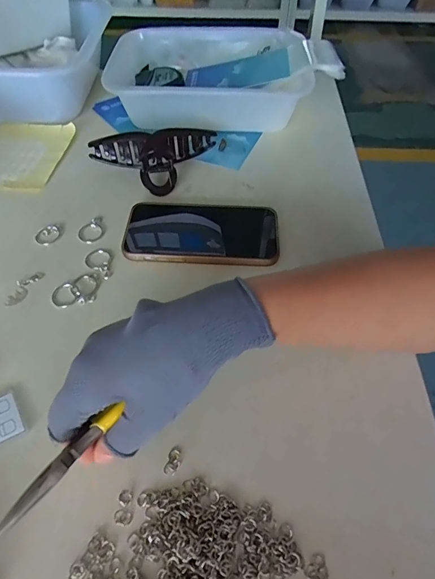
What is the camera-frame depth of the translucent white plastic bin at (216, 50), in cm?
52.2
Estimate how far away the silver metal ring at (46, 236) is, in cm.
39.3
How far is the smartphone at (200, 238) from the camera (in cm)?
38.8
